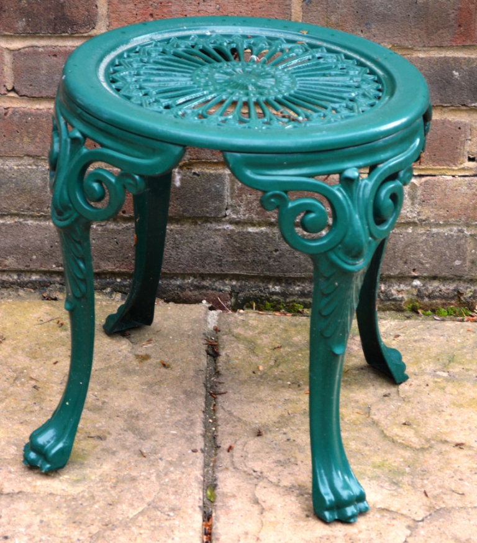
Work out how far the claw foot at (338, 497) is from the camera's viewpoint. Answer in millimetres.

Around 1052 mm.

Which is the far one, the red brick at (427, 253) or the circular table top at (243, 84)?

I'd go with the red brick.

Camera distance of the table leg at (332, 287)? Answer in millimetres.

Looks like 995 mm.

Estimate the camera's range to the spot at (184, 381). Answer in millimetres.

Looks like 1255 mm.

Which one's further back, the spot at (170, 139) or the spot at (238, 403)?

the spot at (238, 403)

What's the length of the vector from the circular table top at (243, 84) to the red brick at (427, 253)? Answer in millimetres.

Best guess: 449 mm.

how far away is the claw foot at (338, 497) from the table leg at (332, 287)
Answer in millimetres.

approx 219 mm

The spot at (473, 191) — depth? Answer in millimetres.

That's 1359 mm.

